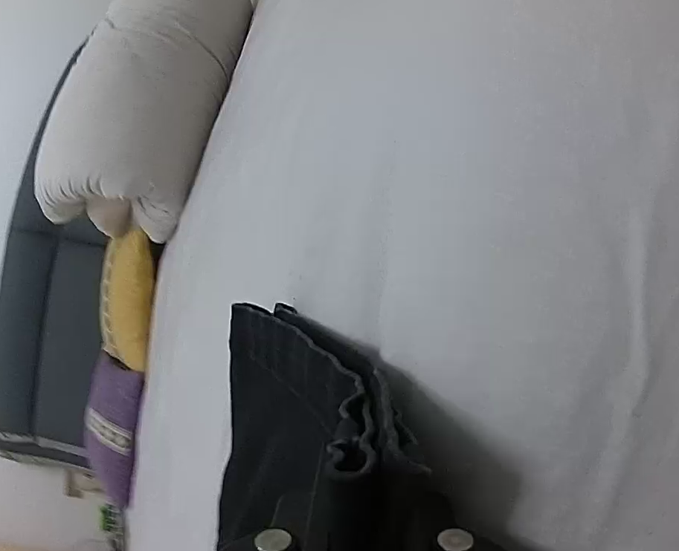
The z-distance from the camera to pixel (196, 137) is 95.1 centimetres.
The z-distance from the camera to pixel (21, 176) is 191.1 centimetres.
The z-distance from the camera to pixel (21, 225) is 195.3 centimetres.
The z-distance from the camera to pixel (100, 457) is 115.7 centimetres.
